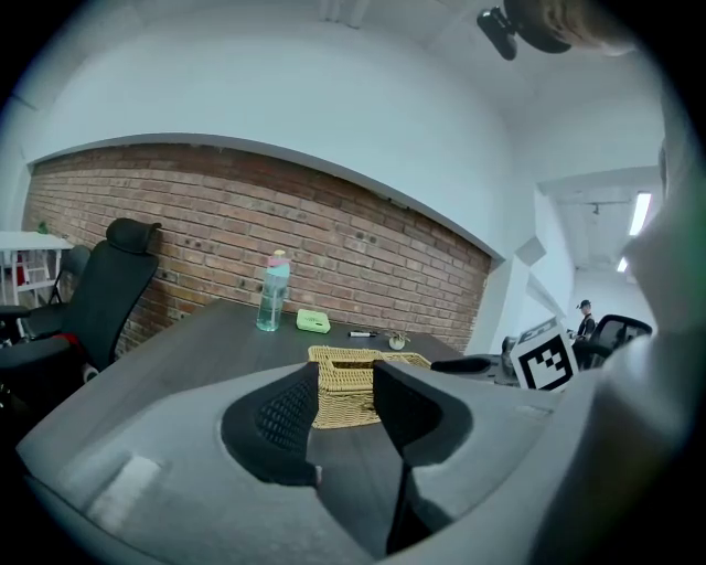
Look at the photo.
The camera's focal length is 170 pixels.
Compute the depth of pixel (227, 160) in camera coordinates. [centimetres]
57.3 cm from the camera.
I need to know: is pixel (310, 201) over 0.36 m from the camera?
Yep.
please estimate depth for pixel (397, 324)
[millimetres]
About 941 mm.
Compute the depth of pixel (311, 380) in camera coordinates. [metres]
Looks like 0.096 m.
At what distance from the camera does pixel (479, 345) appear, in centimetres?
It's about 109.9 cm away.
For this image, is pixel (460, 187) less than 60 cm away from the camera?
Nope.
